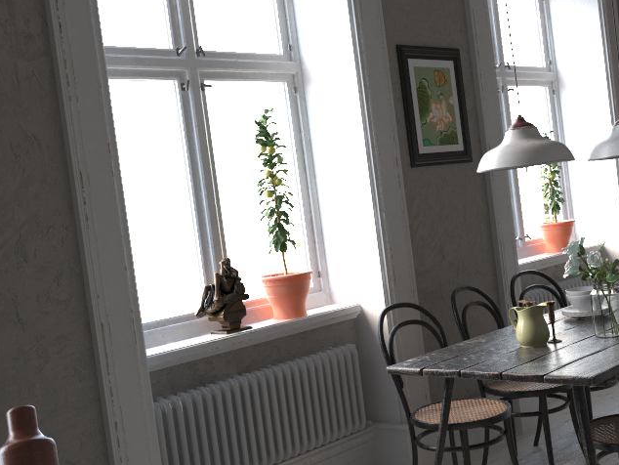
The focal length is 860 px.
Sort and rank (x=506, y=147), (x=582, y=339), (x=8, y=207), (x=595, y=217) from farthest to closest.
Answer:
1. (x=595, y=217)
2. (x=582, y=339)
3. (x=506, y=147)
4. (x=8, y=207)

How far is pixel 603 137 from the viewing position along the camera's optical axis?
5.90m

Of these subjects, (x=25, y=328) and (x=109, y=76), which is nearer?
(x=25, y=328)

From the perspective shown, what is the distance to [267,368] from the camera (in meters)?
3.79

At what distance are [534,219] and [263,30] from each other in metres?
5.36

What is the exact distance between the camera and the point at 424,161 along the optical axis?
4396 mm

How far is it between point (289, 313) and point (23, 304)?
1.39 meters

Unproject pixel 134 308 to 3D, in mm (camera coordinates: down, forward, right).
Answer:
(276, 3166, -639)

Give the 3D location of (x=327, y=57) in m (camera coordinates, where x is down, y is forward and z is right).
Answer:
(-0.86, 4.24, 0.09)

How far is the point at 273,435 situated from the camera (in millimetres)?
3801

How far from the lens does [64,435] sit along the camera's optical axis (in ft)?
9.75

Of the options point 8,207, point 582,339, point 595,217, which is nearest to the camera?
point 8,207

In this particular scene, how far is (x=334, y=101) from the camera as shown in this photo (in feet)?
13.9

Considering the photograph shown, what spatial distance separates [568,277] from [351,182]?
2240 mm

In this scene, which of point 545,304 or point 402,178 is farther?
point 402,178

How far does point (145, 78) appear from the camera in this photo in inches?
149

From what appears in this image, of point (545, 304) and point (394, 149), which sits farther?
point (394, 149)

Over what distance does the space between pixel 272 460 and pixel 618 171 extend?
134 inches

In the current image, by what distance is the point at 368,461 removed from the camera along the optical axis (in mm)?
4279

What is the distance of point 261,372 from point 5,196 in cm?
137

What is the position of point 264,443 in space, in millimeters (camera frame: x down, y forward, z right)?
(909, 3709, -195)

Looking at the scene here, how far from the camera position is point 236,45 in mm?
8793

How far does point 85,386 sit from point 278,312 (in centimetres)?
118
